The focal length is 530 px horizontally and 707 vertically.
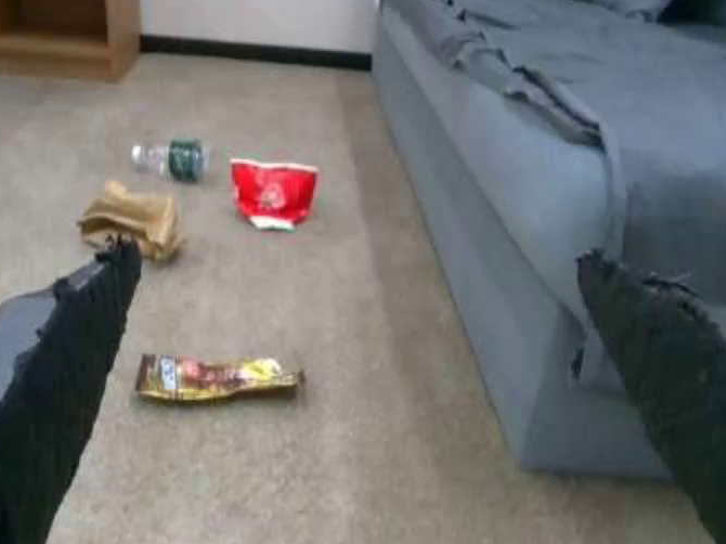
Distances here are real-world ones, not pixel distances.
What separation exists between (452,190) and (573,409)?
36.4cm

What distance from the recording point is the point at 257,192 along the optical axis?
0.981 meters

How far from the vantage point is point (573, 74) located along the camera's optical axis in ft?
2.227

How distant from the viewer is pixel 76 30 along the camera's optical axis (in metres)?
1.573

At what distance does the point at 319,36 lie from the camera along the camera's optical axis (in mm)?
1850

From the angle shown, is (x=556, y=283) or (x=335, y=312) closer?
(x=556, y=283)

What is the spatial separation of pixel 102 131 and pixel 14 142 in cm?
19.0

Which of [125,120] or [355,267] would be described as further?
[125,120]

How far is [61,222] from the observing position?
0.904m

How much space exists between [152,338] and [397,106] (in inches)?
32.65

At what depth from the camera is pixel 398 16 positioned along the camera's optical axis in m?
1.269

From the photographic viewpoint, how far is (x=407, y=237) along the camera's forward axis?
1033 mm

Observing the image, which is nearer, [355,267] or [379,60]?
[355,267]

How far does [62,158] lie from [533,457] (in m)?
1.022

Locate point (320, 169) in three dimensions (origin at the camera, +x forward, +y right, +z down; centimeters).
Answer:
(122.3, -10.2, -18.0)

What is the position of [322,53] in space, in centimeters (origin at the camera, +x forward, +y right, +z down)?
(187.5, -14.9, -59.0)

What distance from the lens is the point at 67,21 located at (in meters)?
1.643

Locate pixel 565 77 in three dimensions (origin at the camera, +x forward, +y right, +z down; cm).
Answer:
(65.3, 24.1, -17.6)

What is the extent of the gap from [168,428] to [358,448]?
0.746ft

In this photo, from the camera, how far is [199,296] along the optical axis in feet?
2.644

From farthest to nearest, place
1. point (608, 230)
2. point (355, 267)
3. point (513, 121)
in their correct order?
1. point (355, 267)
2. point (513, 121)
3. point (608, 230)

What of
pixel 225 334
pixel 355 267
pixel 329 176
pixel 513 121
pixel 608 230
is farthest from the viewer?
pixel 329 176

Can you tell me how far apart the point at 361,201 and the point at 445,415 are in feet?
1.671
